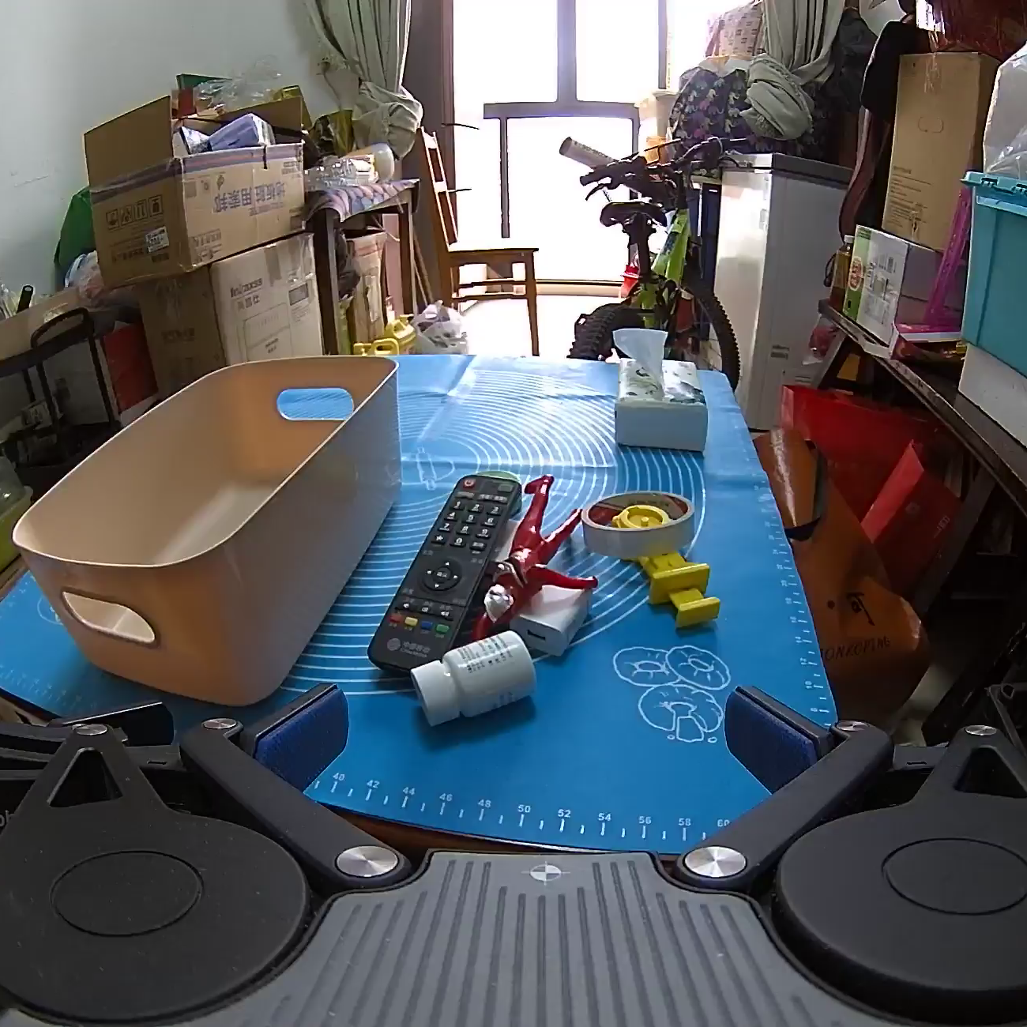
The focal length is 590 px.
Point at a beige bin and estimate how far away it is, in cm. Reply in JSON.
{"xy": [190, 561], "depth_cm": 23.4}
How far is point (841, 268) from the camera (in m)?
1.140
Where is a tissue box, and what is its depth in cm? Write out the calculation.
Position in the image: (656, 415)
Edge pixels: (617, 400), (706, 408)
Size in pixels = √((706 - 617)² + (408 - 400)²) = 89 px
Real size ≈ 8.7 cm
Depth = focal length × real size / size in pixels = 590 × 8.7 / 89 = 57.7 cm
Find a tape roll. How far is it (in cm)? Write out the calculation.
Position in the image: (629, 525)
Edge pixels: (583, 525), (693, 525)
Size in pixels = 693 - 583 = 110 px
Real size ≈ 7.7 cm
Depth = focal length × real size / size in pixels = 590 × 7.7 / 110 = 41.3 cm
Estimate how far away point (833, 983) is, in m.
0.039
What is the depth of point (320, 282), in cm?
135.1
